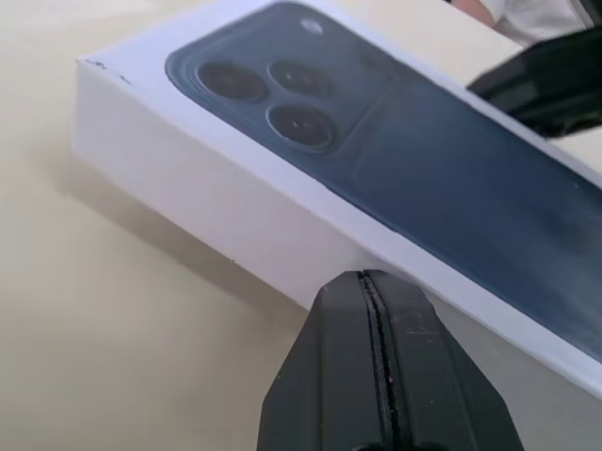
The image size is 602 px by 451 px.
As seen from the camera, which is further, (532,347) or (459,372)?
(532,347)

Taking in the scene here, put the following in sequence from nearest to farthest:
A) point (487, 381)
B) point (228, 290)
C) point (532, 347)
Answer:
point (487, 381) → point (532, 347) → point (228, 290)

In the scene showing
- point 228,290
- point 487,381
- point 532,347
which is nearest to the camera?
point 487,381

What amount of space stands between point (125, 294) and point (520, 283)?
0.295 ft

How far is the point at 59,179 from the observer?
0.469 feet

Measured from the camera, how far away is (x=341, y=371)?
0.212ft

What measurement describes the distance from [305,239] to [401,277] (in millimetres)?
21

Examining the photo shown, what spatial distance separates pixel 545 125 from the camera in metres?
0.187

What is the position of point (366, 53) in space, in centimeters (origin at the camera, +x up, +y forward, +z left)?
(5.6, 16.7, -2.1)

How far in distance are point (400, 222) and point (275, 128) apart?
36 mm

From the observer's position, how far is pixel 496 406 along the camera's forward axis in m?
0.063

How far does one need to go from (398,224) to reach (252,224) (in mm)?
31

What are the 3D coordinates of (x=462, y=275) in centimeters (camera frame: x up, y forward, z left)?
(-1.0, 10.3, -3.3)

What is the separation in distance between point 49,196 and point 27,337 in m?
0.045

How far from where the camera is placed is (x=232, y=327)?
123 millimetres

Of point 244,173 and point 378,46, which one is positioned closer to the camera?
point 244,173

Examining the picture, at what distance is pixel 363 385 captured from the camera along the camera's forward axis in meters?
0.063

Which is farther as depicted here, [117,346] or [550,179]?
[550,179]

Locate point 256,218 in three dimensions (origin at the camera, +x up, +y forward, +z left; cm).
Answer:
(0.1, 10.9, 0.9)

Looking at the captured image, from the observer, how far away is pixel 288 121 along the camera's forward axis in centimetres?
12.3

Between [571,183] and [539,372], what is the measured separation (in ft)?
0.281

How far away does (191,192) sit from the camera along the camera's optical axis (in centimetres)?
11.5

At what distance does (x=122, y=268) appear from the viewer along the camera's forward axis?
0.126 m
